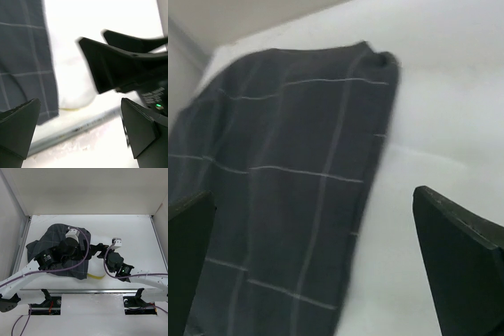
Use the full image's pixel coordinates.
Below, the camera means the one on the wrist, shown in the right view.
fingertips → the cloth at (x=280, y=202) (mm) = 185
